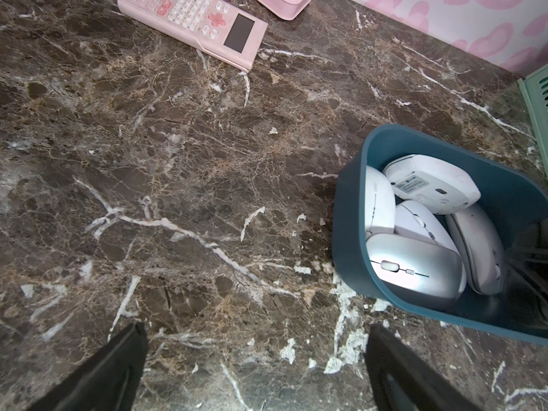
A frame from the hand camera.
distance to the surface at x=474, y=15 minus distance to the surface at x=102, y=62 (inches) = 8
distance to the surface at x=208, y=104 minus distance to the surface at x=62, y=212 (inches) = 3
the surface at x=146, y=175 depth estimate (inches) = 8
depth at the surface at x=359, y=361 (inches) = 9
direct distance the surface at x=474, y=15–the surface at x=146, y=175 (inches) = 23
